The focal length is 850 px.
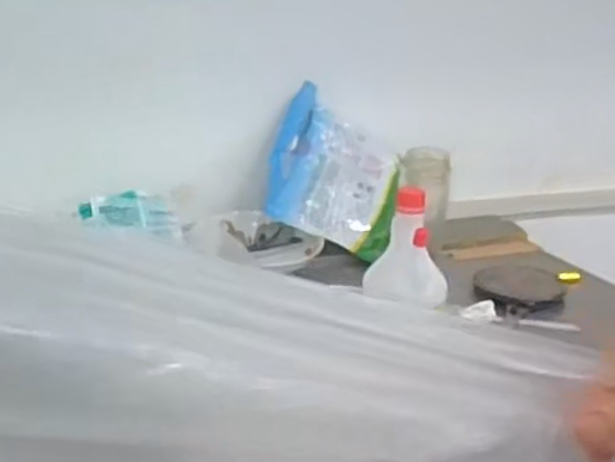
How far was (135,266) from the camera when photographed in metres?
0.32

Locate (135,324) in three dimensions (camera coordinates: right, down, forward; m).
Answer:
(-0.063, 0.034, 0.314)

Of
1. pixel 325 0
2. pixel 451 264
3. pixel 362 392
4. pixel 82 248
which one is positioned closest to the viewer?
pixel 82 248

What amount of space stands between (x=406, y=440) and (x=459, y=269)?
3.142 feet

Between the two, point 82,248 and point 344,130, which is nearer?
point 82,248

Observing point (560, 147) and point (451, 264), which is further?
point (560, 147)

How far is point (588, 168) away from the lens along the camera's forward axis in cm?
197.2

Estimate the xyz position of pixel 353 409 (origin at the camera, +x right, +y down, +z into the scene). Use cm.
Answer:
(1.8, 7.0, 33.9)

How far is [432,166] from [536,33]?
0.85 metres

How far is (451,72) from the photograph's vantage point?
1950mm

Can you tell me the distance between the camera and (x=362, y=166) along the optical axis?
1.31m

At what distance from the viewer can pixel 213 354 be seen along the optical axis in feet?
1.06

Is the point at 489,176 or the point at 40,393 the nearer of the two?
the point at 40,393

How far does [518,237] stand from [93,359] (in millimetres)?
1204

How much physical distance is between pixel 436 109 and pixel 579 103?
31.9 cm

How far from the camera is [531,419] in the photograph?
0.36m

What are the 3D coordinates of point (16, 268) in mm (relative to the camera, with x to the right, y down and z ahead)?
(-103, 13, 299)

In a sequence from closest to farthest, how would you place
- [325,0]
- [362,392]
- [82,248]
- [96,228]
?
[82,248] < [362,392] < [96,228] < [325,0]

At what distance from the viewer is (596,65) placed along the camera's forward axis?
1.91m

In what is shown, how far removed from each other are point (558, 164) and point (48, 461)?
1.83m

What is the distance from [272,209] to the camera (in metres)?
1.27

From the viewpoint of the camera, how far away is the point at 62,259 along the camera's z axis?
30.4 centimetres

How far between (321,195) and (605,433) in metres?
0.91
